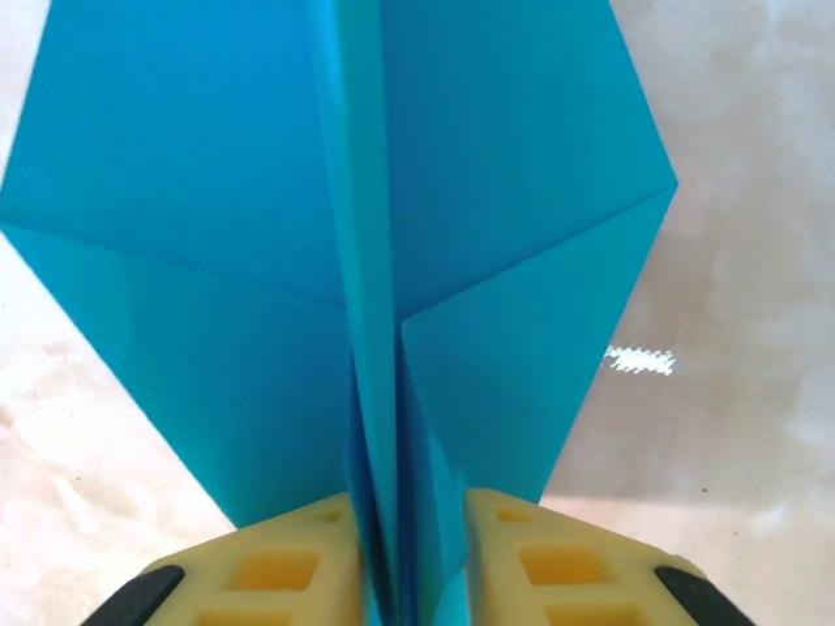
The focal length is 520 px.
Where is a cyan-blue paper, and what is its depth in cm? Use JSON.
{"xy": [407, 175], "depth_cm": 8.4}
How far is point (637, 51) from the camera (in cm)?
8.7
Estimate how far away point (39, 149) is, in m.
0.080
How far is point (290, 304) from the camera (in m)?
0.086
